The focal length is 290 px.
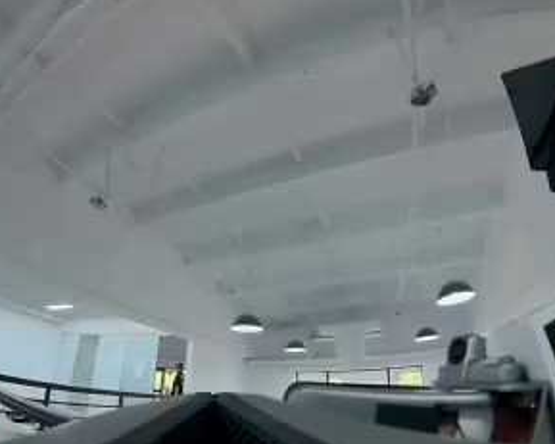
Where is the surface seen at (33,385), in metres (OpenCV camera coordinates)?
(-2.533, 1.770, 2.095)

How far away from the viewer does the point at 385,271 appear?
5418 mm

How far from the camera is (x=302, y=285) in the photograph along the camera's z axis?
5688mm

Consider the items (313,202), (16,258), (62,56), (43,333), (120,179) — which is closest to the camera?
(62,56)

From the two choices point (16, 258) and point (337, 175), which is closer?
point (16, 258)

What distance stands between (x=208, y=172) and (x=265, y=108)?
111.9cm

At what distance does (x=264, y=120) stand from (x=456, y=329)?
6417 mm

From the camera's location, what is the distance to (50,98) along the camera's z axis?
2083 mm

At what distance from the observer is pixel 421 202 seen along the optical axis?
413.8cm

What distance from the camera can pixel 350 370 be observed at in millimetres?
6161

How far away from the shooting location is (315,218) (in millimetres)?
4404

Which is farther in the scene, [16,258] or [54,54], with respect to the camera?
[16,258]

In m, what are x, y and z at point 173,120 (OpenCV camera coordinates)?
(-0.902, -0.947, 2.457)

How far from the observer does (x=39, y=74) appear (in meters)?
1.704

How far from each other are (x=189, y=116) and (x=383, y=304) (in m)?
5.996

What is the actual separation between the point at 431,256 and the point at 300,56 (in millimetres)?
4366

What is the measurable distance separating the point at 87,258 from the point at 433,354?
7226 millimetres

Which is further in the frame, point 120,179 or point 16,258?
point 120,179

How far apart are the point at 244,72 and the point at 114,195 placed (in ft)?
8.110

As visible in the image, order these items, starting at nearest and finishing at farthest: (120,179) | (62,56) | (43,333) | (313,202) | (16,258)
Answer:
(62,56)
(16,258)
(120,179)
(313,202)
(43,333)

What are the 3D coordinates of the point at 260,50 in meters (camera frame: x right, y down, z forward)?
(-0.084, -1.361, 2.180)

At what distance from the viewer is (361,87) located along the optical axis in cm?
257.9

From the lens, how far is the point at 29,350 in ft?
15.253
